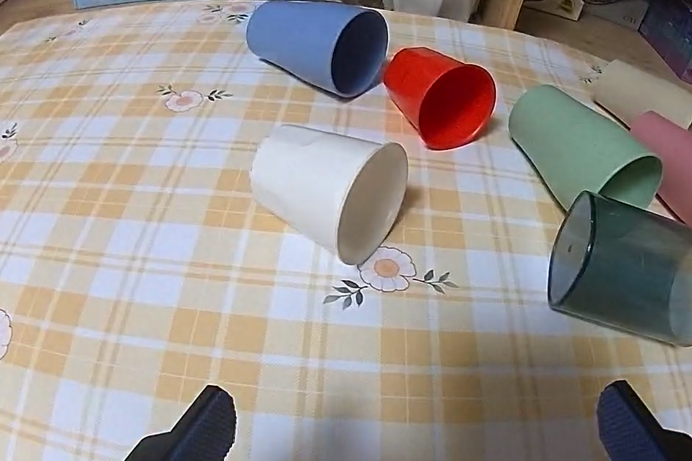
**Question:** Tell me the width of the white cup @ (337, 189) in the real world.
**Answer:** Width-wise, the white cup @ (337, 189) comes in at 2.1 in.

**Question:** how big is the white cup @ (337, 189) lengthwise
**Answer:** End to end, the white cup @ (337, 189) spans about 3.3 in.

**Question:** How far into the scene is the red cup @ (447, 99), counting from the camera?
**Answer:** The range from the camera to the red cup @ (447, 99) is 12.6 in.

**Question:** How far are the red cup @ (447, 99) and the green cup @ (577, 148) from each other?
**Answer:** The segment joining the red cup @ (447, 99) and the green cup @ (577, 148) has a length of 4.3 in.

